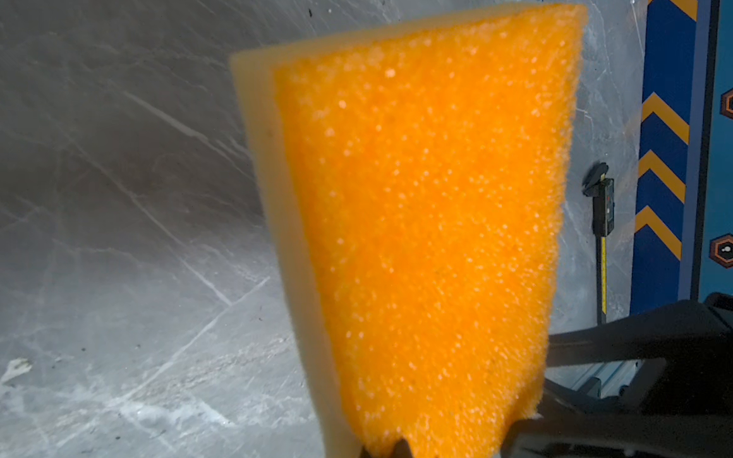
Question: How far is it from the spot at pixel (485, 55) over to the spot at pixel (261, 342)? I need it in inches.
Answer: Straight line: 6.5in.

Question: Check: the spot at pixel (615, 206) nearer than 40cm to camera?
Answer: no

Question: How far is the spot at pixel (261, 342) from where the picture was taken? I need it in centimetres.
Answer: It's about 20.2cm away.

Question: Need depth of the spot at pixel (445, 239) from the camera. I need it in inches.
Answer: 3.3in or so.

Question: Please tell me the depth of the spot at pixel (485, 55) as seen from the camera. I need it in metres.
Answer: I'd estimate 0.076m.

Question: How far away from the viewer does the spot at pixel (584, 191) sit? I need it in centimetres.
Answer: Depth: 46.3cm.

